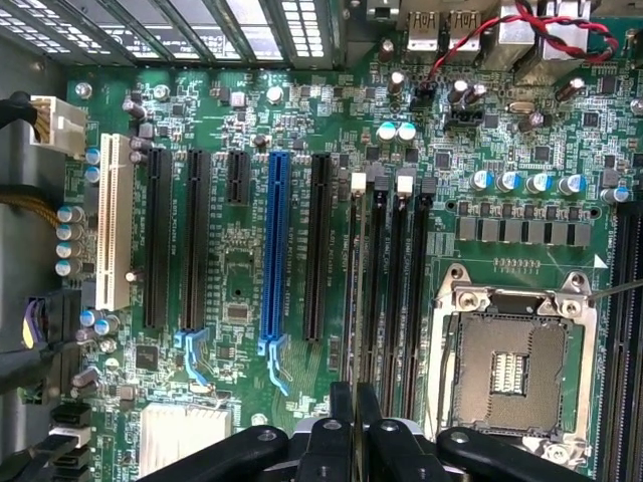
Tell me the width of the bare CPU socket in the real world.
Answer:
4.9 centimetres
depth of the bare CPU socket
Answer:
19.0 centimetres
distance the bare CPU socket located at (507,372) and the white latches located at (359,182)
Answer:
11.7 centimetres
